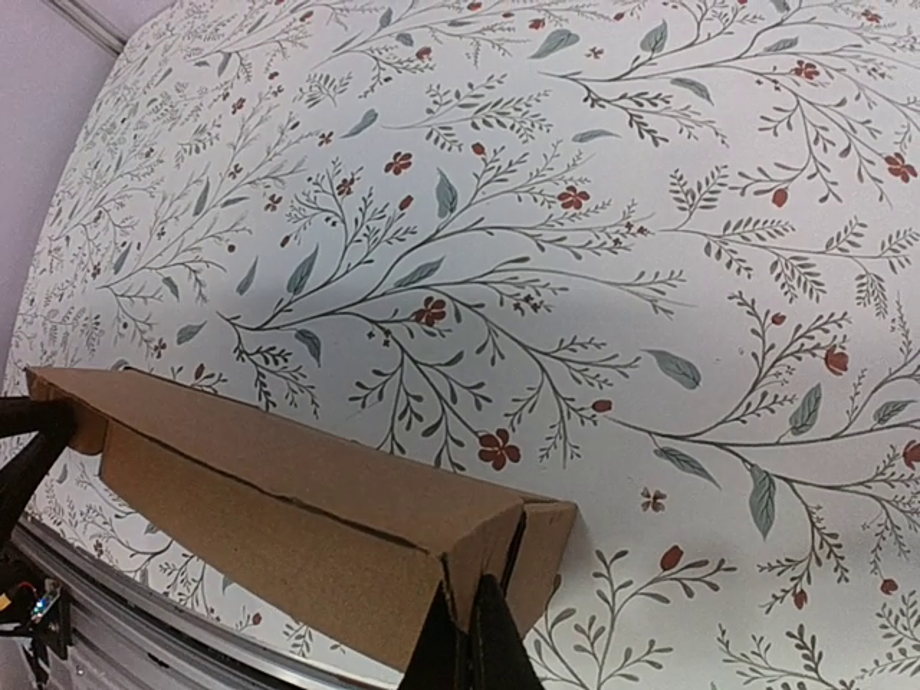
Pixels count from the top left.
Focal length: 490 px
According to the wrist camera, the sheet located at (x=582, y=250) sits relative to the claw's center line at 34 mm up.
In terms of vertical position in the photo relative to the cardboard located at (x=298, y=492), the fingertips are further down.
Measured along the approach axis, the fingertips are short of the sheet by 153 mm.
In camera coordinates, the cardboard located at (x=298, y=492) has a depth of 95 mm.
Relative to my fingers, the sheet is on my right.
